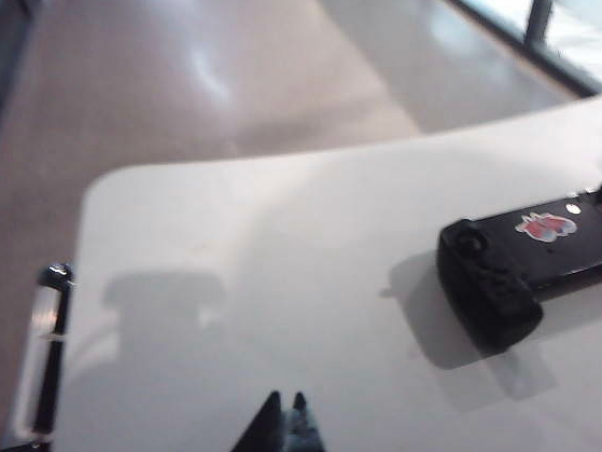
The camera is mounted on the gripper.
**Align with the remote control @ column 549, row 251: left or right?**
right

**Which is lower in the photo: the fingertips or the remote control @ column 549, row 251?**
The fingertips.

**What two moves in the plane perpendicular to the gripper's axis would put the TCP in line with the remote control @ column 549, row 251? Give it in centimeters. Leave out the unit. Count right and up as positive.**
[18.6, -14.4]

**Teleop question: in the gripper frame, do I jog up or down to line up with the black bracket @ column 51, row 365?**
down

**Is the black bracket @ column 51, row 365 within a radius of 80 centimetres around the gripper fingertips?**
Yes.

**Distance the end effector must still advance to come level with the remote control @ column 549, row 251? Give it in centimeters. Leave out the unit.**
27.7

